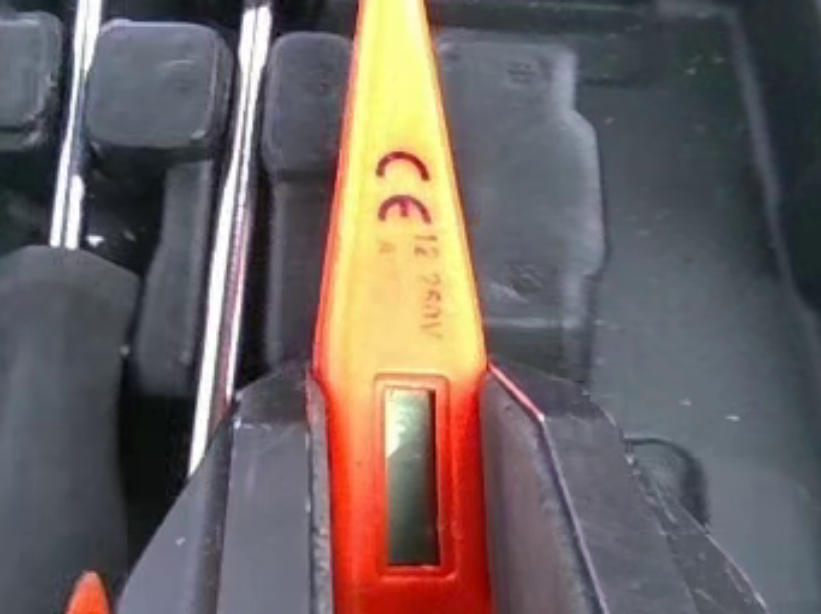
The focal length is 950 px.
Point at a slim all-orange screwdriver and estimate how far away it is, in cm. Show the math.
Position in the image: (408, 415)
Edge pixels: (316, 354), (484, 349)
Span in pixels = √((484 − 316)² + (354 − 349)²) = 168 px
Physical span ≈ 1.7 cm
Distance = focal length × physical span ÷ span in pixels = 950 × 1.7 ÷ 168 = 9.6 cm
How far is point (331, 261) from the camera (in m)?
0.10
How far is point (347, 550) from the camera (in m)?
0.09
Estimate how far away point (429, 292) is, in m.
0.10
